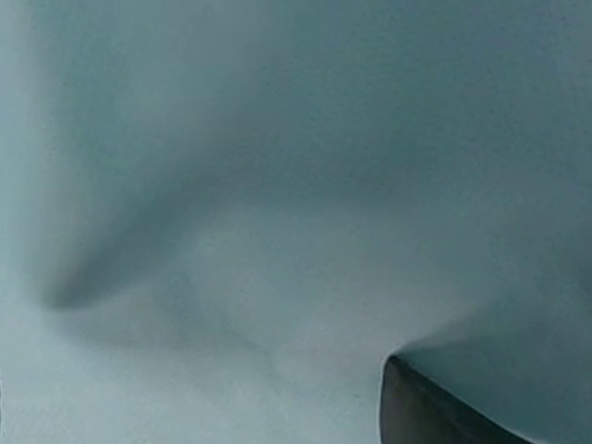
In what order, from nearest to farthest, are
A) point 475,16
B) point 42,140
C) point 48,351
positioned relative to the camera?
point 475,16 < point 42,140 < point 48,351

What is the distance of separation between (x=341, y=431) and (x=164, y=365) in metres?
0.038

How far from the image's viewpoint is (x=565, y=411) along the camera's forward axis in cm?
14.4

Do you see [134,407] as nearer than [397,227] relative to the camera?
No

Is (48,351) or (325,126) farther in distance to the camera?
(48,351)

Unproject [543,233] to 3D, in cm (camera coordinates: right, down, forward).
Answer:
(3.8, 0.2, 12.7)

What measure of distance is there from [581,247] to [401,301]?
0.098 feet

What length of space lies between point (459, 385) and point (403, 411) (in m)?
0.019

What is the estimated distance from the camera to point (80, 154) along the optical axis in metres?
0.135

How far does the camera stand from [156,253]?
14.3 cm

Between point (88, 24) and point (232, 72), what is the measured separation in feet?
0.078

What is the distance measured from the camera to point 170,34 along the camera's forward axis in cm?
12.1

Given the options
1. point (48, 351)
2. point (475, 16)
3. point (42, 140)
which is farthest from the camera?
point (48, 351)

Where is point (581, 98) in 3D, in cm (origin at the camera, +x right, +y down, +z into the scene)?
(3.9, -1.7, 11.5)

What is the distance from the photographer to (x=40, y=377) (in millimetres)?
167

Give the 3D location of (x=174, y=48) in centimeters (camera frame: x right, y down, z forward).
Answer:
(-1.9, -2.7, 12.2)

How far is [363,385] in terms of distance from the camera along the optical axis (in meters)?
0.150

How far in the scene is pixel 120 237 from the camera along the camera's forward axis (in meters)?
0.143

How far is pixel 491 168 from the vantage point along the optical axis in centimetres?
12.3

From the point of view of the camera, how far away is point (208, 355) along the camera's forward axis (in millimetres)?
154

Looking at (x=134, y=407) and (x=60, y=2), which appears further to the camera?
(x=134, y=407)
